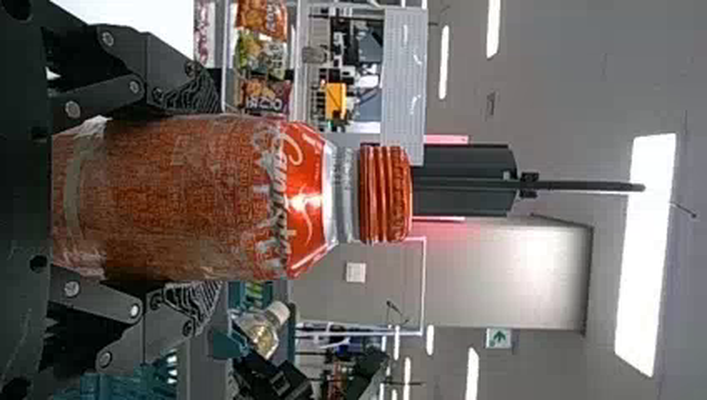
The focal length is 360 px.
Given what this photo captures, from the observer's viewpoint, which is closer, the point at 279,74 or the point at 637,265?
the point at 279,74

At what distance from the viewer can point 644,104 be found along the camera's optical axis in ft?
6.516

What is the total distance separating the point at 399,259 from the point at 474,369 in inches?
106.49

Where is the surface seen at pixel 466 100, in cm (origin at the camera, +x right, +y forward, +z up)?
(159.9, 512.8, 139.2)

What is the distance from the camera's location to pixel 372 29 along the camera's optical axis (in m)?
8.038

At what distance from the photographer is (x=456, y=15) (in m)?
5.894

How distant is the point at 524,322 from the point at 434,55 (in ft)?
18.503

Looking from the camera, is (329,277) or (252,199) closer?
(252,199)

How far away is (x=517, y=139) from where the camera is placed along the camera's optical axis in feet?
11.517

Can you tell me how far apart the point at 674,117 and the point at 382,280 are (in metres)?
1.808

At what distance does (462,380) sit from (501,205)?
3733 mm

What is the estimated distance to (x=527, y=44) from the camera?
3.430 meters

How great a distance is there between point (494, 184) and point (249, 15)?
1.253m

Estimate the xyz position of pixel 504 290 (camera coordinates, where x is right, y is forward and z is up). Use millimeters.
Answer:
(996, 2377, -610)

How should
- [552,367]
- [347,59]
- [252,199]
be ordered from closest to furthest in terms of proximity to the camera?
1. [252,199]
2. [552,367]
3. [347,59]

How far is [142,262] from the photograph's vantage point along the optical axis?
133mm

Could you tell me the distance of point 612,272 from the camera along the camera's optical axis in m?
2.159

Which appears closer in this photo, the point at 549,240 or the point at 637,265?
the point at 637,265

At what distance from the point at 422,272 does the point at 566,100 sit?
1.762m

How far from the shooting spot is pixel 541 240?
2.357m

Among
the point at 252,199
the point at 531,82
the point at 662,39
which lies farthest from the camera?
the point at 531,82

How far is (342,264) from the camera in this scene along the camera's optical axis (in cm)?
238.5

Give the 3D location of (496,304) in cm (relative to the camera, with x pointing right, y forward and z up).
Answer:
(94.3, 238.3, -70.1)
